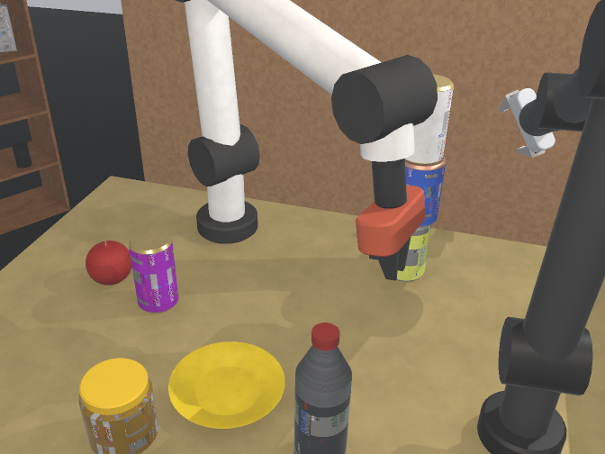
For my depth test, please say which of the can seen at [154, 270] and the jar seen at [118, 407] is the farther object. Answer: can
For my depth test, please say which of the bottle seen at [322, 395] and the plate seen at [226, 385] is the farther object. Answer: plate
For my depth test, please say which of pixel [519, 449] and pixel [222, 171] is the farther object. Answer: pixel [222, 171]
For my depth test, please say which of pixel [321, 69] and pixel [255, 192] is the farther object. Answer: pixel [255, 192]
